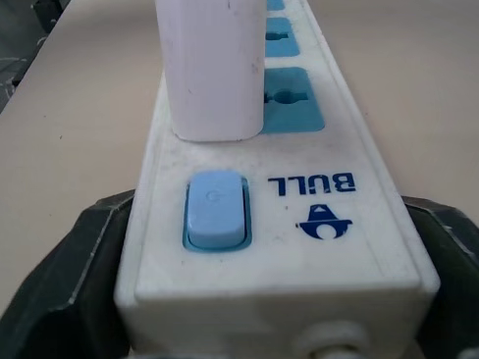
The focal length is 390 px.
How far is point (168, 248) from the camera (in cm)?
6.9
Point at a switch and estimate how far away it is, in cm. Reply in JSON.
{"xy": [215, 210], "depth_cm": 7.2}
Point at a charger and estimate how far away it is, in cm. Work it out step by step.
Position in the image: (209, 30)
Edge pixels: (160, 36), (265, 36)
Size in pixels = 265 - 160 = 105 px
Physical size ~ 2.1 cm
Depth = focal length * physical size / size in pixels = 390 * 2.1 / 105 = 7.8 cm
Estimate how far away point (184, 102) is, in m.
0.086
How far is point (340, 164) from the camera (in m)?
0.084
